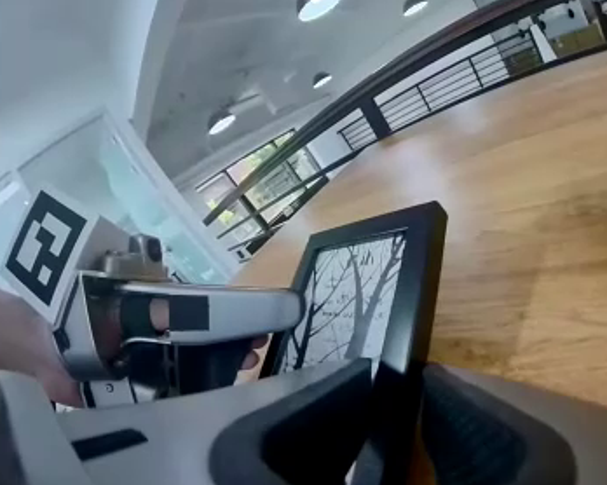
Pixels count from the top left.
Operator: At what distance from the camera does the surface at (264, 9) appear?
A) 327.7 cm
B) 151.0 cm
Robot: A
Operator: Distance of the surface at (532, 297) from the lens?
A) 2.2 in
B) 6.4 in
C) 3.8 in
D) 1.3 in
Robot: C
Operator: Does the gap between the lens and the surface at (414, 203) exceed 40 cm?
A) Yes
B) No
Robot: B
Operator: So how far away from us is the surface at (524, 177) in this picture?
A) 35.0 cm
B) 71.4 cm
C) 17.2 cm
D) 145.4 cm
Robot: C
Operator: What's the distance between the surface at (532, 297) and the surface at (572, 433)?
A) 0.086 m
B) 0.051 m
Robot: A
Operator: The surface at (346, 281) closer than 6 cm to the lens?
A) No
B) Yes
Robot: A
